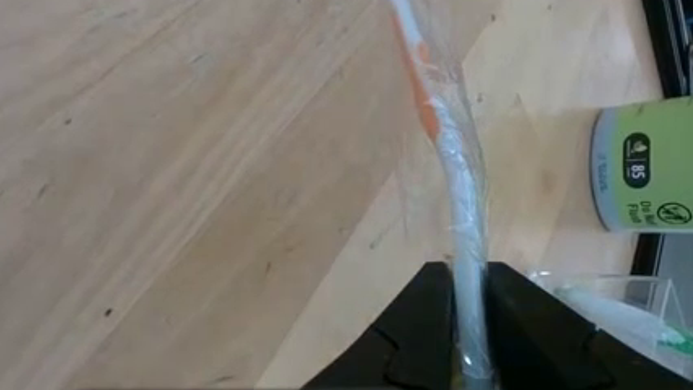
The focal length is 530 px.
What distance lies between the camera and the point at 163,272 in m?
0.149

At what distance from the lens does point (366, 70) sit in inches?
8.17

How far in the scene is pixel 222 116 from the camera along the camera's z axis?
0.162 meters

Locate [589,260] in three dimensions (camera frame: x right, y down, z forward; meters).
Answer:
(0.186, 0.051, 0.382)

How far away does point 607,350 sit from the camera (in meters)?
0.064

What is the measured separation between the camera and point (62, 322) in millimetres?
131

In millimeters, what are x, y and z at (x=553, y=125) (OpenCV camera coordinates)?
(139, -47, 339)

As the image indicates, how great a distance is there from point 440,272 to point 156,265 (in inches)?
3.32

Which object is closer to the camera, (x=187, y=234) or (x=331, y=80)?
(x=187, y=234)

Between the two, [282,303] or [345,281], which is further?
[345,281]

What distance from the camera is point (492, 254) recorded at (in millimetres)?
276

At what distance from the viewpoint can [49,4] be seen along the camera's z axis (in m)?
0.130

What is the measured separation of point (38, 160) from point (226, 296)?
0.203 ft

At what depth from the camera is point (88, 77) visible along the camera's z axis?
0.136 meters

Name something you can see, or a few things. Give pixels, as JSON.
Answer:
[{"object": "clear wrapper", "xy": [435, 93]}]

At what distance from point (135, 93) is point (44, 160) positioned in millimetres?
28

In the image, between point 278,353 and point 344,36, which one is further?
point 344,36

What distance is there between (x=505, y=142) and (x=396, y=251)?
0.367 feet
